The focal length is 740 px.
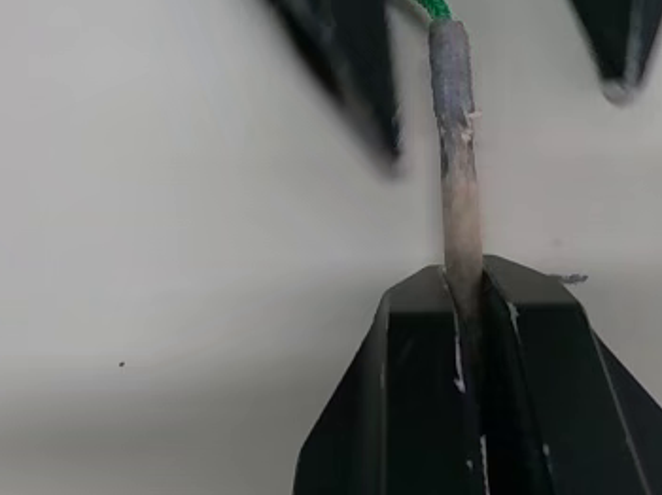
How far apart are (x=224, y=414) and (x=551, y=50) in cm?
7.0

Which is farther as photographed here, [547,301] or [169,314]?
[169,314]

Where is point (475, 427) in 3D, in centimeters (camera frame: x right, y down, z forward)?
(1.2, 1.6, 6.3)

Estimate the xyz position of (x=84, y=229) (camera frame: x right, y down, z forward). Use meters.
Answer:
(-0.033, -0.003, 0.103)

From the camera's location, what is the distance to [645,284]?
10.1 centimetres

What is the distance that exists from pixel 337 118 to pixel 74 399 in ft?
0.169

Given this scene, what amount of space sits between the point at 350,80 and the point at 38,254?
4.9 cm

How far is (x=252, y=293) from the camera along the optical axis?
0.101 meters

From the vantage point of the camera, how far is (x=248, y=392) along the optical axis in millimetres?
99

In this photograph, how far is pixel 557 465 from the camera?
0.060 metres

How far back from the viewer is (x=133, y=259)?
0.103 meters

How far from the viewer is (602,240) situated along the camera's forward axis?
0.336ft

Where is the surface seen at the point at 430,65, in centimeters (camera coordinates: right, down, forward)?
(1.4, -2.6, 10.5)

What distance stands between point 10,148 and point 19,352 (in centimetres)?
2.8

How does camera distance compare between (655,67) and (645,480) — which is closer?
(645,480)

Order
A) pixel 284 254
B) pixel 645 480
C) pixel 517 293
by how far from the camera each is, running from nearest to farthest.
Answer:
pixel 645 480 < pixel 517 293 < pixel 284 254

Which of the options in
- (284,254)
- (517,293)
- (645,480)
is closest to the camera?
(645,480)

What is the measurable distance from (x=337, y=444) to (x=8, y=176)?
64mm

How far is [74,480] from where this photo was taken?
0.318 feet

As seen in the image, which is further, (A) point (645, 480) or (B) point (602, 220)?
(B) point (602, 220)

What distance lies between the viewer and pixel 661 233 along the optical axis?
0.338 feet

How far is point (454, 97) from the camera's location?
0.101m
